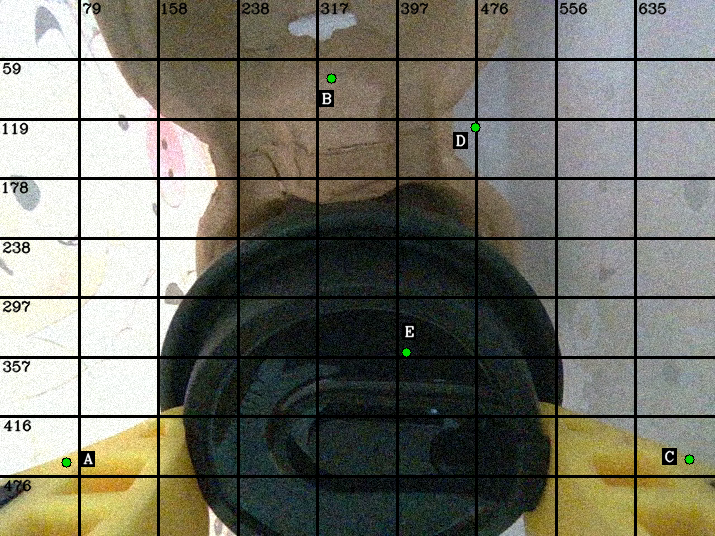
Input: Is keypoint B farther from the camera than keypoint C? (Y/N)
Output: Y
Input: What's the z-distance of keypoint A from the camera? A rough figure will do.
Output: 7 centimeters
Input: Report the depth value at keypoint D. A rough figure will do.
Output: 14 centimeters
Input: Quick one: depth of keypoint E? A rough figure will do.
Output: 8 centimeters
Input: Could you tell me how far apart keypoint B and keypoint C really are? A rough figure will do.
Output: 11 centimeters
